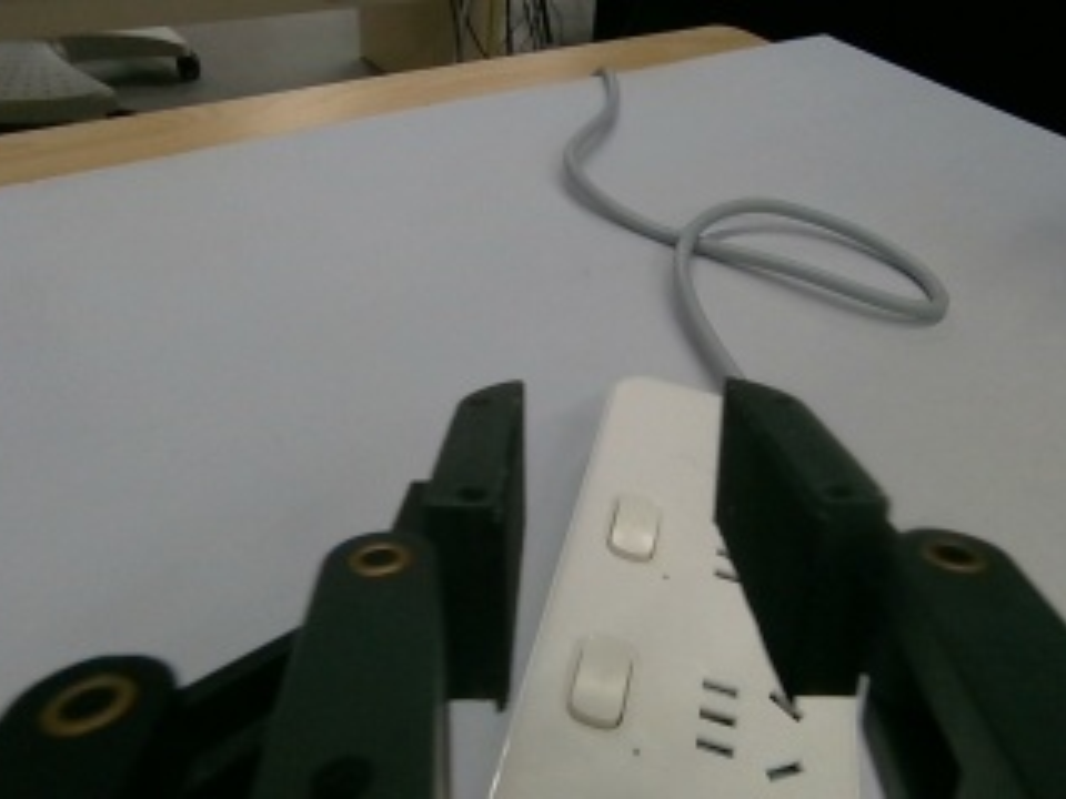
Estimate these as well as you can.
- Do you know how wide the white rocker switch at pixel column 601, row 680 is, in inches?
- Approx. 0.4 inches.
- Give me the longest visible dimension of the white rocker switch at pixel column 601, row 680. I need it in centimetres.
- Approx. 1.8 centimetres.
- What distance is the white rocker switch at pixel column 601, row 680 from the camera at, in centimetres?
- Approx. 15.1 centimetres.
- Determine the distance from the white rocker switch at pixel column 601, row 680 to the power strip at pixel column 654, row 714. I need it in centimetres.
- Approx. 1.3 centimetres.
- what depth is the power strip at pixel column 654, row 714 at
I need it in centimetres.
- Approx. 14.9 centimetres.
